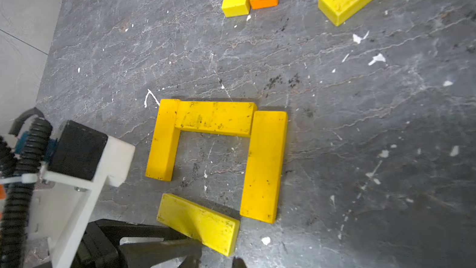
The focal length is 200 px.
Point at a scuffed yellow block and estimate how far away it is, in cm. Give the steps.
Location: (261, 192)
Edges: (247, 163), (281, 168)
Size in pixels = sqrt((281 - 247)^2 + (168 - 163)^2) = 34 px
Physical size: about 3.0 cm
Distance from the camera = focal length * physical size / size in pixels = 200 * 3.0 / 34 = 17.6 cm
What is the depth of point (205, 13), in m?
0.258
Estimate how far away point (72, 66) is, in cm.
39.2
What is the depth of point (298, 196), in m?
0.173
